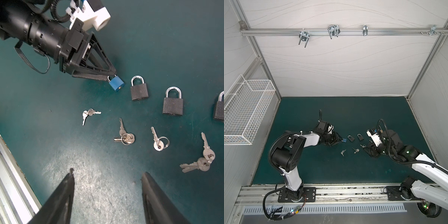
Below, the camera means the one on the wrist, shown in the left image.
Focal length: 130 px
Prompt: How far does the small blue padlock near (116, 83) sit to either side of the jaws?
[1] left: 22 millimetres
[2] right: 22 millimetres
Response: [2]

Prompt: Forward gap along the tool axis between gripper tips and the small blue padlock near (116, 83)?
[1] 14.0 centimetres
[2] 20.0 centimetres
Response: [2]

